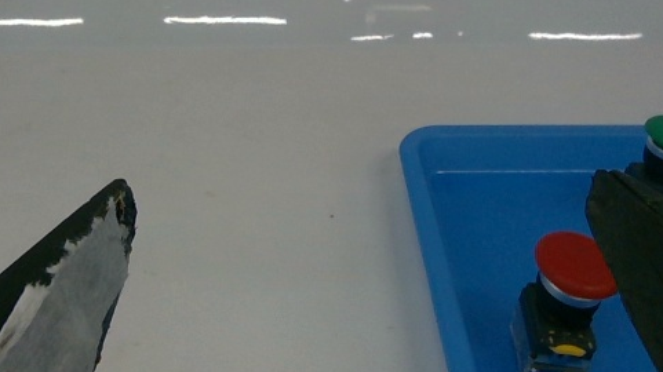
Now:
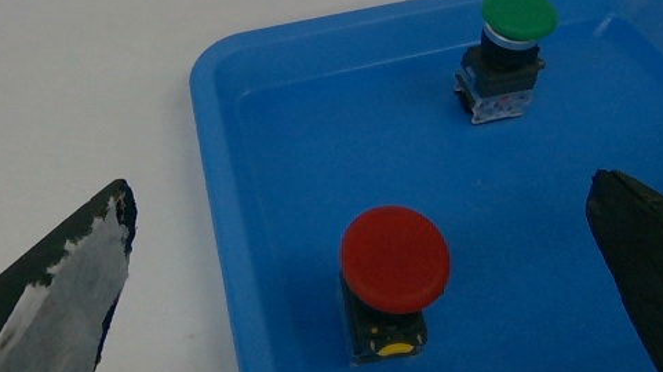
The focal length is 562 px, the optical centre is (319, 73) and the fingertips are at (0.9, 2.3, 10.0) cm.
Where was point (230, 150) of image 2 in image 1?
[433, 201]
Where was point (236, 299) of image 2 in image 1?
[442, 311]
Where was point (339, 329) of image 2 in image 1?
[512, 351]
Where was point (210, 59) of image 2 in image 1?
[414, 139]
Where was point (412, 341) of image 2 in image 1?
[584, 346]
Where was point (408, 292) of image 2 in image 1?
[589, 284]
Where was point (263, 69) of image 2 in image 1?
[454, 156]
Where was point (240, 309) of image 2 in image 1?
[446, 318]
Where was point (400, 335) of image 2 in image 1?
[573, 339]
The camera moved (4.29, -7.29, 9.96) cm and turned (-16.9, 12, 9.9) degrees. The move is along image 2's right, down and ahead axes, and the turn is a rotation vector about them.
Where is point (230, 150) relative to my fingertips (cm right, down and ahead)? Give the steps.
Same point in image 1: (433, 201)
Lens distortion: small
With the camera's turn undone = (433, 201) rotated by (16.9, -12, -9.9) degrees = (318, 22)
Disparity in y = 22 − 150 = -128 px
Pixels from centre = 22 − 73 = -51 px
Depth = (focal length × move down − pixels from centre × move ahead) / disparity = (562 × (-7.29) − (-51) × 9.96) / (-128) = (-4096.98 − (-507.96)) / (-128) = -3589.02 / (-128) = 28.0 cm
Right of the camera = (x − centre x) × depth / focal length = (230 − 319) × 28.0 / 562 = -4.4 cm
Down from the camera = (y − centre y) × depth / focal length = (150 − 73) × 28.0 / 562 = 3.8 cm
From the fingertips = (right, down, depth) − fingertips = (-4.4, 3.8, 28.0) − (0.9, 2.3, 10.0) = (-5.3, 1.5, 18.0) cm
Between the fingers? no
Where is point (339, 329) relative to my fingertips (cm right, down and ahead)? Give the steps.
Same point in image 1: (512, 351)
Lens distortion: small
With the camera's turn undone = (512, 351) rotated by (16.9, -12, -9.9) degrees = (402, 136)
Disparity in y = 136 − 329 = -193 px
Pixels from centre = 136 − 73 = 63 px
Depth = (focal length × move down − pixels from centre × move ahead) / disparity = (562 × (-7.29) − 63 × 9.96) / (-193) = (-4096.98 − 627.48) / (-193) = -4724.46 / (-193) = 24.5 cm
Right of the camera = (x − centre x) × depth / focal length = (339 − 319) × 24.5 / 562 = 0.9 cm
Down from the camera = (y − centre y) × depth / focal length = (329 − 73) × 24.5 / 562 = 11.2 cm
From the fingertips = (right, down, depth) − fingertips = (0.9, 11.2, 24.5) − (0.9, 2.3, 10.0) = (0.0, 8.9, 14.5) cm
Between the fingers? no
